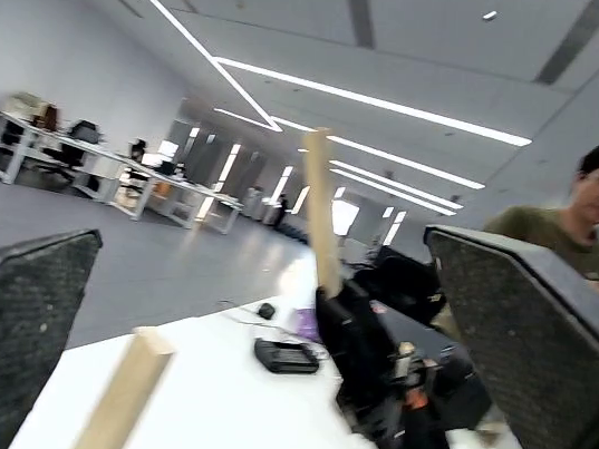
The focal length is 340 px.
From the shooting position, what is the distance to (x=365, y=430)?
211mm

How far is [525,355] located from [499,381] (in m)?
0.01

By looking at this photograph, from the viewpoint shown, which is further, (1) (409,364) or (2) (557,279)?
(1) (409,364)

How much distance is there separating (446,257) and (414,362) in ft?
0.51

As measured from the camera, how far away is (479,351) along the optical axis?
0.08 metres

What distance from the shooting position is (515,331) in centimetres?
6.4

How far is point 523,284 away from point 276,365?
728 millimetres

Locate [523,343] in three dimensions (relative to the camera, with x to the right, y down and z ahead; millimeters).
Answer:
(41, 22, 62)

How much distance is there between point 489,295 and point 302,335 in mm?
943

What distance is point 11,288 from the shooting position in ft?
0.20

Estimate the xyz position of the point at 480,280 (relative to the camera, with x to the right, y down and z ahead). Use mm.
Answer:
(39, 12, 74)

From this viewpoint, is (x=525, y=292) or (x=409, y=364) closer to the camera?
(x=525, y=292)

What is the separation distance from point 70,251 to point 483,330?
96 mm

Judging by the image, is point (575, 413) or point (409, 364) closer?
point (575, 413)

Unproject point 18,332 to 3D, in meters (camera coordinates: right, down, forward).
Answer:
(-0.053, 0.020, 0.061)

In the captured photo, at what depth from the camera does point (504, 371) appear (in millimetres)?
67

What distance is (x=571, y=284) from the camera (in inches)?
2.31

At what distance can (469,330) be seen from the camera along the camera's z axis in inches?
3.09

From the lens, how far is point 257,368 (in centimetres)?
72.3

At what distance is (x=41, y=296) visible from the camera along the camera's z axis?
0.224 feet
